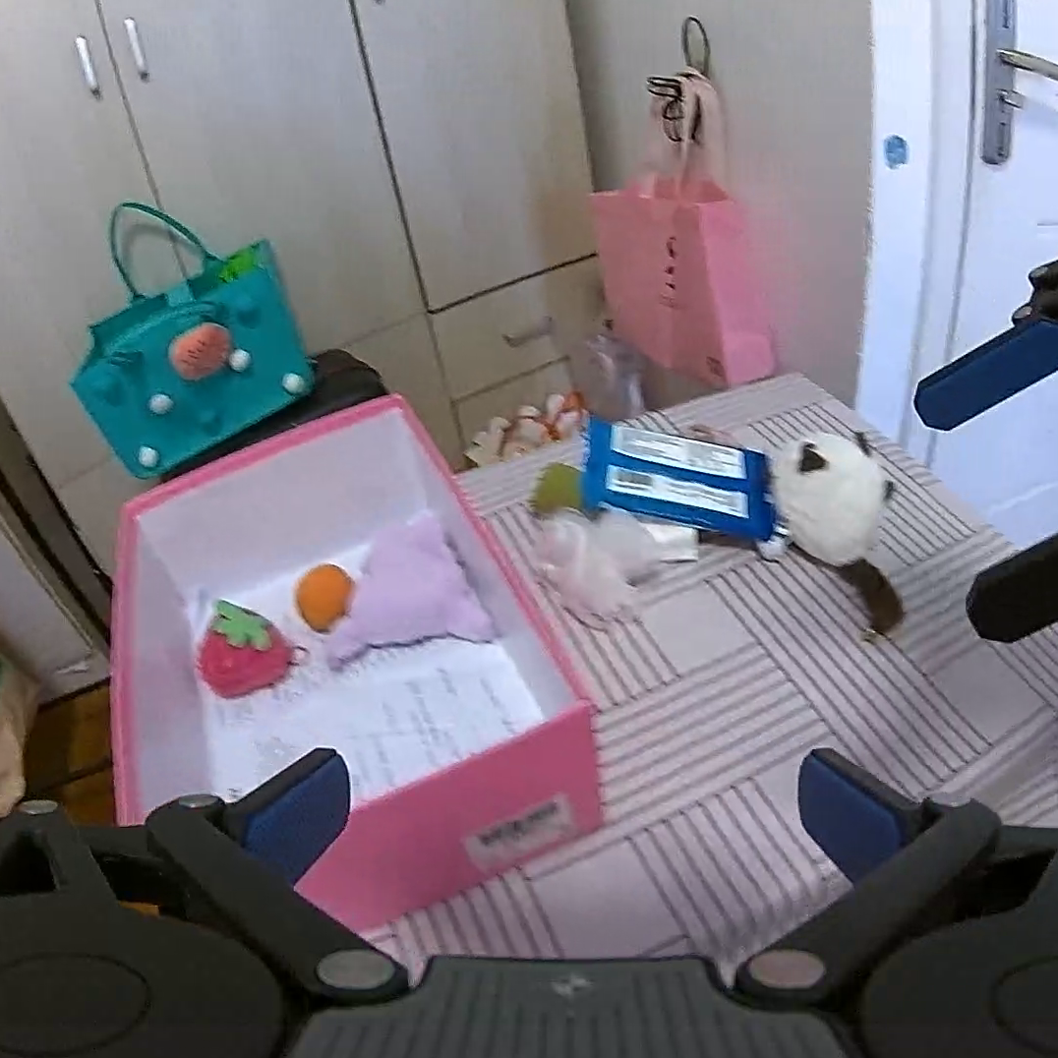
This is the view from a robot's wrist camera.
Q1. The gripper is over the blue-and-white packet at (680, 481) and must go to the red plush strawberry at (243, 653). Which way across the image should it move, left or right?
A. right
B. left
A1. B

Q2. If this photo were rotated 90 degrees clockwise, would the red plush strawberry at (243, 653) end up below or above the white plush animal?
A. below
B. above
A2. B

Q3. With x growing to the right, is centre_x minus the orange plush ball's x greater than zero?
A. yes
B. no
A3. A

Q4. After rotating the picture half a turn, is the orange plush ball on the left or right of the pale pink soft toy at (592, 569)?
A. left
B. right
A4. B

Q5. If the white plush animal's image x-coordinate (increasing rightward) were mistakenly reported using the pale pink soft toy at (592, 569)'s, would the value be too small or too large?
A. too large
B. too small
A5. B

